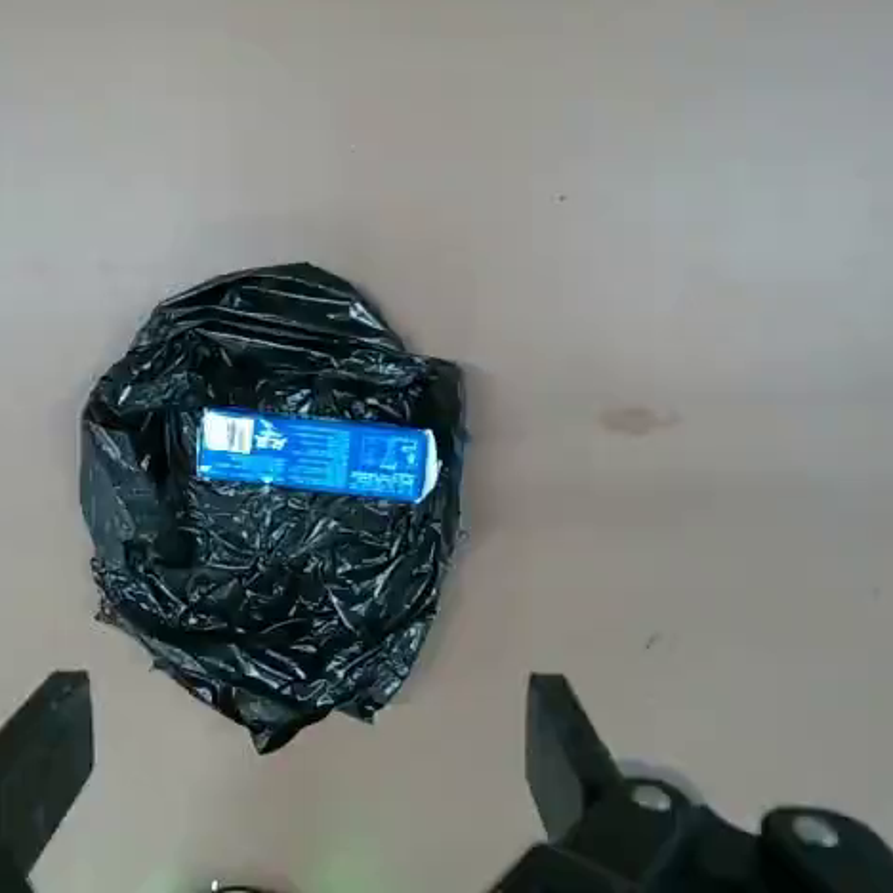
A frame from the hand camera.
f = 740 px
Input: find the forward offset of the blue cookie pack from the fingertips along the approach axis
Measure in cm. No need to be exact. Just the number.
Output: 42
